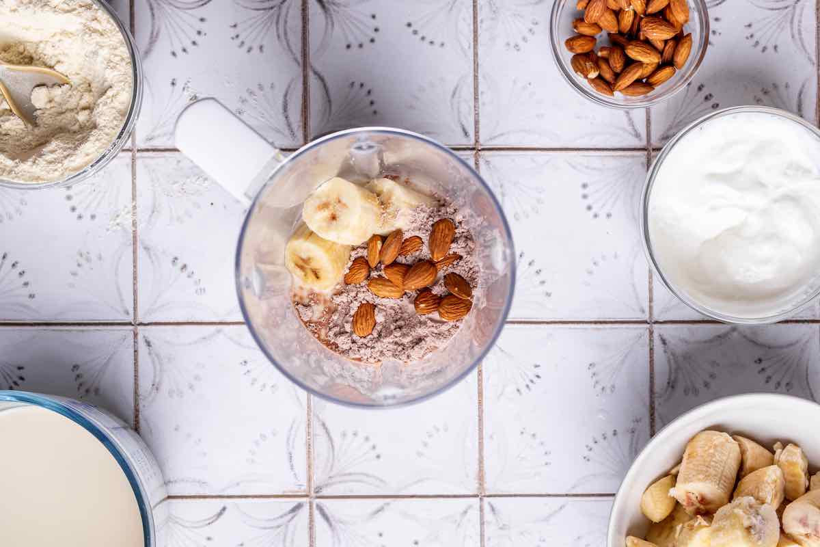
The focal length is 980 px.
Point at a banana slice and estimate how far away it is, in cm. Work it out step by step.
Location: (343, 212)
Endpoints: (304, 204), (381, 220)
Size in the image = √((381 − 304)² + (220 − 204)²) = 79 px
Physical size ≈ 4.2 cm
Depth = focal length × physical size ÷ size in the image = 980 × 4.2 ÷ 79 = 52.1 cm
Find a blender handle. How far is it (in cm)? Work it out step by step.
Location: (225, 148)
Endpoints: (182, 111), (265, 181)
Size in the image = √((265 − 182)² + (181 − 111)²) = 109 px
Physical size ≈ 5.4 cm
Depth = focal length × physical size ÷ size in the image = 980 × 5.4 ÷ 109 = 48.6 cm
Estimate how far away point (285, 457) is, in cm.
58.7
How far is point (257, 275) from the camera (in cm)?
52.6
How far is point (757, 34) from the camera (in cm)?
58.3
